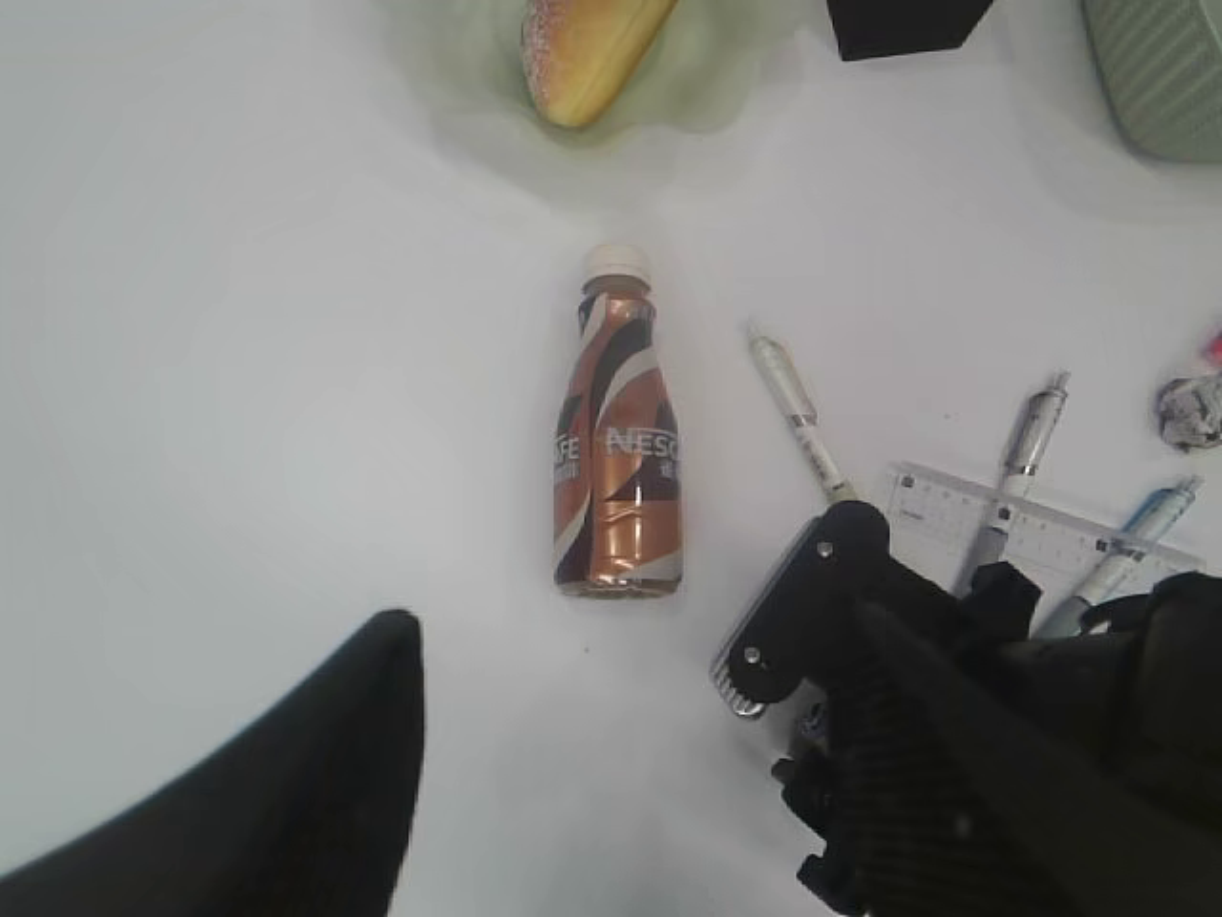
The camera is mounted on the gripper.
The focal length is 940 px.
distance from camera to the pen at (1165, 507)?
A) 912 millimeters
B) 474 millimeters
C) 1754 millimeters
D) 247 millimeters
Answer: B
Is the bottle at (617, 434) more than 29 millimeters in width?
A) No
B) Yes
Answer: B
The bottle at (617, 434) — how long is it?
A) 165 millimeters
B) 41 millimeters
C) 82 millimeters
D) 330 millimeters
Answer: A
